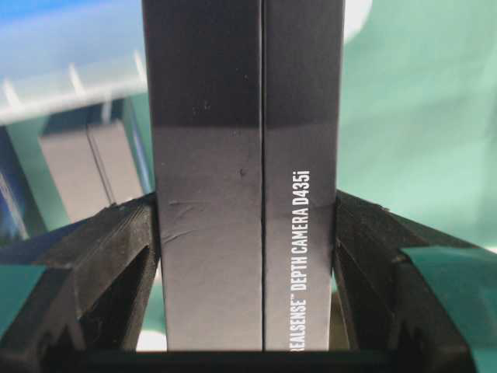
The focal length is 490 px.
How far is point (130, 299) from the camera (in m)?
0.138
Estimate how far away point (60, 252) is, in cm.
10.6
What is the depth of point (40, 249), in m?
0.107
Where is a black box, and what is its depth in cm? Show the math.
Position in the image: (296, 206)
Edges: (264, 175), (335, 175)
Span in the image = 335 - 264 = 71 px
Physical span ≈ 2.1 cm
Distance from the camera = focal length × physical span / span in the image = 490 × 2.1 / 71 = 14.5 cm
